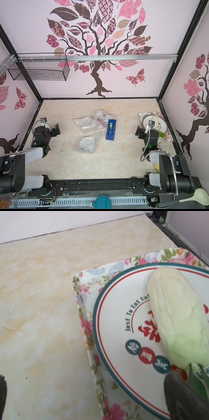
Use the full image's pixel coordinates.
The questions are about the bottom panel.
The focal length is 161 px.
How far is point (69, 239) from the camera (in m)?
0.424
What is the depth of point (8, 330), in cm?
25.4
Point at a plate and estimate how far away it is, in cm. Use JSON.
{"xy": [110, 295], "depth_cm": 24.3}
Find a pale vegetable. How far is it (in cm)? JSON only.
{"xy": [180, 322], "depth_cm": 17.3}
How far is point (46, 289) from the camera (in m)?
0.307
